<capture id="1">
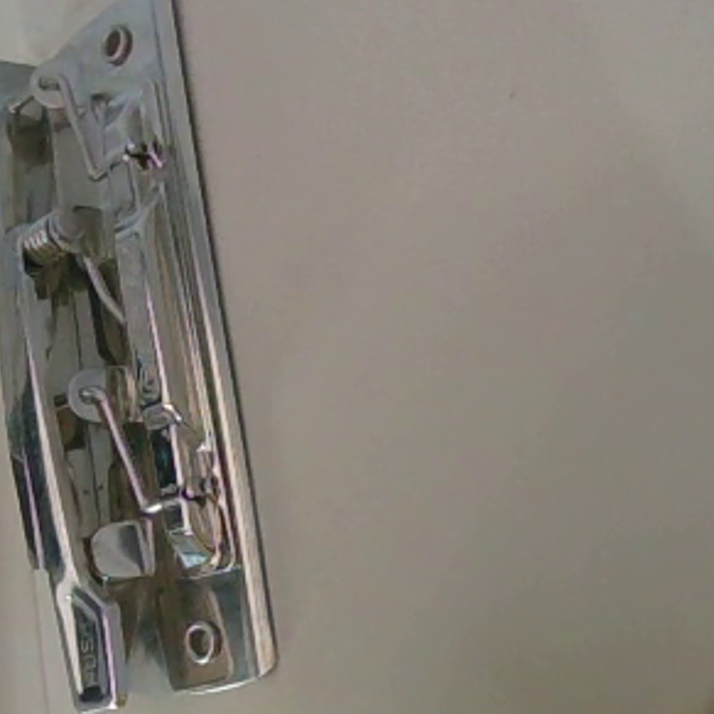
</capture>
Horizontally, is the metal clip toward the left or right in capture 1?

left

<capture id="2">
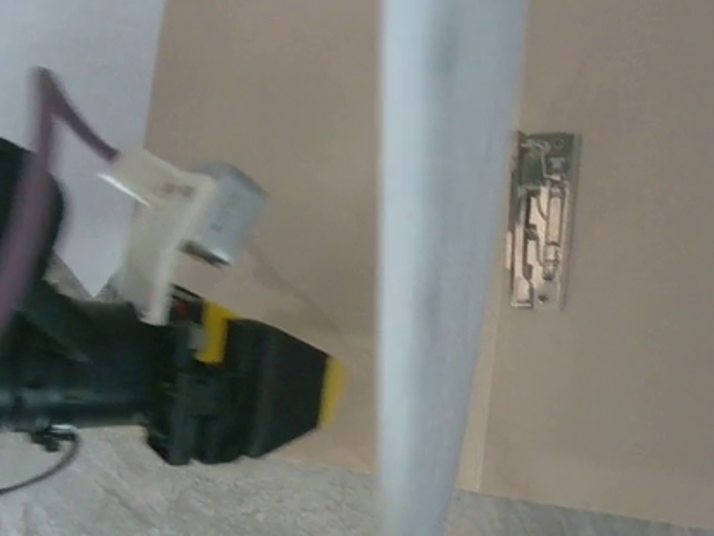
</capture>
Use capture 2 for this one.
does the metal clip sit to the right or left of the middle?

right

